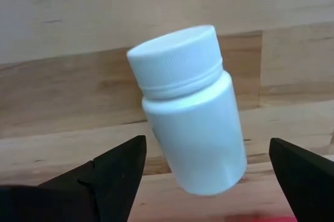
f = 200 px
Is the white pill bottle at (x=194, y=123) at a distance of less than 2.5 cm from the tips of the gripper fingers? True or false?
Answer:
False
